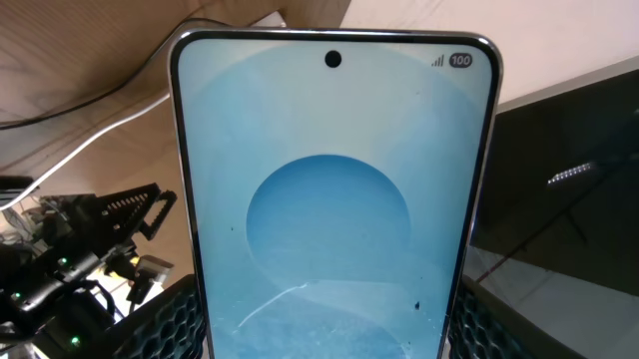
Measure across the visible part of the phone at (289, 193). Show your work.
Real size ≈ 7.1 cm
Edges: (185, 193), (477, 193)
Size in the image = 477 - 185 = 292 px
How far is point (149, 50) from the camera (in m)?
0.44
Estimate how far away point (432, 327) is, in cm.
9.2
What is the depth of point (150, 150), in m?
0.81
